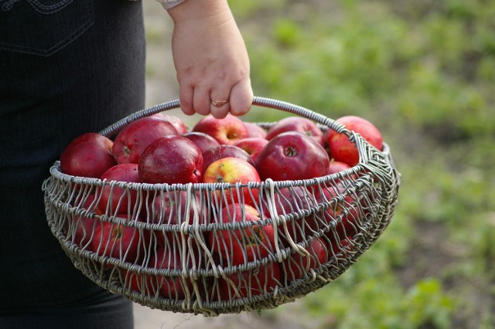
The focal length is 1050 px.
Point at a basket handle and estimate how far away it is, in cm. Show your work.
Position in the image: (255, 103)
Edge pixels: (100, 133), (343, 126)
Size in the image = √((343 − 100)² + (133 − 126)²) = 243 px
Actual size ≈ 28.2 cm
Depth = focal length × actual size / size in the image = 1050 × 28.2 / 243 = 121.9 cm
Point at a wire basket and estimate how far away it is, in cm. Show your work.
Position in the image: (222, 232)
Edge pixels: (61, 245), (392, 214)
Size in the image = √((392 − 61)² + (245 − 214)²) = 332 px
Actual size ≈ 33.6 cm
Depth = focal length × actual size / size in the image = 1050 × 33.6 / 332 = 106.3 cm
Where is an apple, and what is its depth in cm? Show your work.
Position in the image: (292, 158)
Edge pixels: (256, 159), (328, 157)
Size in the image = √((328 − 256)² + (159 − 157)²) = 72 px
Actual size ≈ 7.9 cm
Depth = focal length × actual size / size in the image = 1050 × 7.9 / 72 = 115.2 cm
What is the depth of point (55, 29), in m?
1.111
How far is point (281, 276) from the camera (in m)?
1.072
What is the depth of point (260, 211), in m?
1.043
